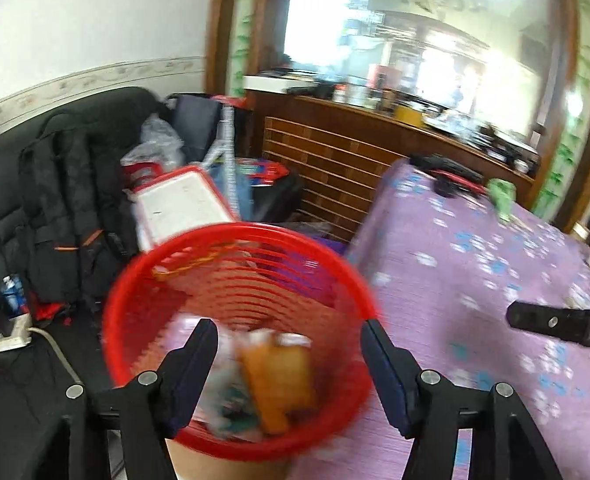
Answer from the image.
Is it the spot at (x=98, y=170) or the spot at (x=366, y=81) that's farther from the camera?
The spot at (x=366, y=81)
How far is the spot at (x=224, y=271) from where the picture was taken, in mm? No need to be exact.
266 millimeters
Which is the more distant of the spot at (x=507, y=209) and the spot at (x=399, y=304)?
The spot at (x=507, y=209)
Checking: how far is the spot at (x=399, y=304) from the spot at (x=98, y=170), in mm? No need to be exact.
678 millimeters
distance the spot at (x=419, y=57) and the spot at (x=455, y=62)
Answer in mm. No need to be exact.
148 millimeters
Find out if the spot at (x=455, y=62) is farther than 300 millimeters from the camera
Yes
